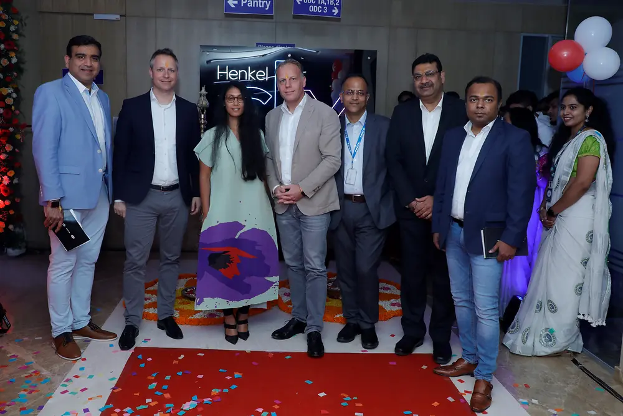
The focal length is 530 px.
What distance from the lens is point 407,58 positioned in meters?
5.82

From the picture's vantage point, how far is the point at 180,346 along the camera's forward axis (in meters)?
3.37

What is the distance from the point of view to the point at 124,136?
3.26m

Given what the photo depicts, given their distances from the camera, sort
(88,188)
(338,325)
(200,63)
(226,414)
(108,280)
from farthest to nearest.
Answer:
(200,63) > (108,280) > (338,325) > (88,188) > (226,414)

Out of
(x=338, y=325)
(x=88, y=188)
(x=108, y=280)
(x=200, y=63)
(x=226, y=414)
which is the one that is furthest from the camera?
(x=200, y=63)

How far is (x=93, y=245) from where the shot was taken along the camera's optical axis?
336 centimetres

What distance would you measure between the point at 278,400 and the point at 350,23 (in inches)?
168

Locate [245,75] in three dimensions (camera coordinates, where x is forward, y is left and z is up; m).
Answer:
(5.62, 0.70, 1.40)

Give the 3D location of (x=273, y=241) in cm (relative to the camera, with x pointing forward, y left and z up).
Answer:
(352, 25, -22)

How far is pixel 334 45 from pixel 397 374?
382cm

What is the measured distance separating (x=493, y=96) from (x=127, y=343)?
258 centimetres

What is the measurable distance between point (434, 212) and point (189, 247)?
3687mm

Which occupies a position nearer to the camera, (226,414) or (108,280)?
(226,414)

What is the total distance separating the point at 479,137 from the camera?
276 cm

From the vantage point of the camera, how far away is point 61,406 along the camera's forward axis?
261 centimetres

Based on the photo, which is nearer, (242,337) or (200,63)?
(242,337)

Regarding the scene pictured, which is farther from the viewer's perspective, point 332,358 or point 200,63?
point 200,63

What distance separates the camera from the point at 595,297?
3264 mm

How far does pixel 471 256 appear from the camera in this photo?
2.77 metres

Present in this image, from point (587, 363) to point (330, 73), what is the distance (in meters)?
3.73

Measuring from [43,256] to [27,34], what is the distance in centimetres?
231

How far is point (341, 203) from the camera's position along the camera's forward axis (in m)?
3.39

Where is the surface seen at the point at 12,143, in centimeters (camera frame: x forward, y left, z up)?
(543, 307, 66)
